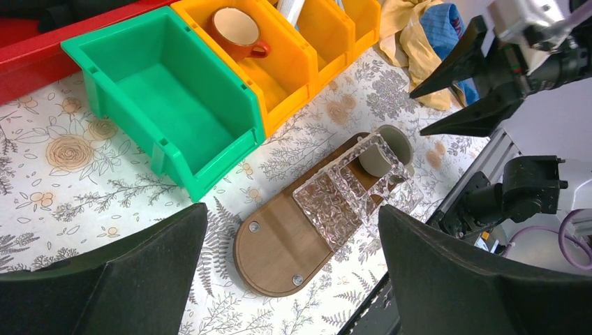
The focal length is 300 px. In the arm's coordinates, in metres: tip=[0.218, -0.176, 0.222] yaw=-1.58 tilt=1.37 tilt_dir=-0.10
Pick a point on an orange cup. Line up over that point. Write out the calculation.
Orange cup: at (233, 28)
Spot straight below the gripper: (211, 270)
Gap right in the image ≈ -0.023 m, ignoring height (the point only appears right of the landing spot because of the viewpoint)
Gap up in the image ≈ 0.293 m
Image right, in the arm's axes = (cos(yaw), sin(yaw)) = (cos(-1.58), sin(-1.58)) = (-0.009, -1.000)
Image up, in the arm's axes = (-sin(yaw), cos(yaw)) = (1.000, -0.009)
Move = gap right × image right + gap up × image up = -0.023 × (-0.009, -1.000) + 0.293 × (1.000, -0.009) = (0.293, 0.020) m
New position = tip + move = (0.218, -0.176) + (0.293, 0.020) = (0.511, -0.156) m
Length of the move = √(0.293² + 0.020²) = 0.294 m
Already lined up (within 0.02 m)? 0.294 ≥ 0.02, so no
